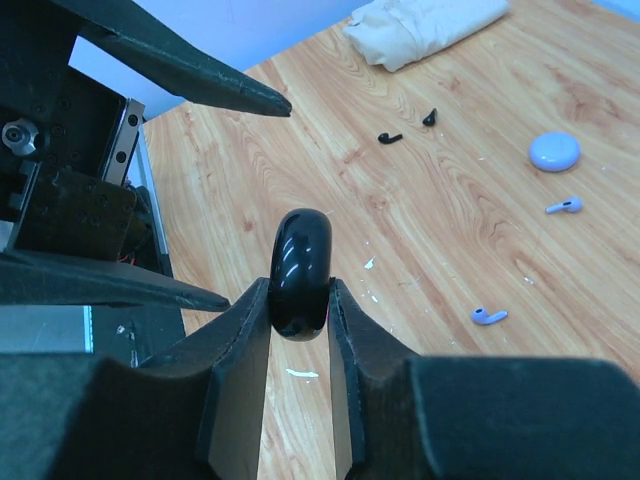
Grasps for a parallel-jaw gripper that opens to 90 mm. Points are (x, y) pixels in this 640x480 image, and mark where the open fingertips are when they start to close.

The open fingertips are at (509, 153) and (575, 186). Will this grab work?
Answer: No

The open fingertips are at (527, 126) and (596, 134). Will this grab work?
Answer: No

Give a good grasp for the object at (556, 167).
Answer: [[518, 151], [588, 163]]

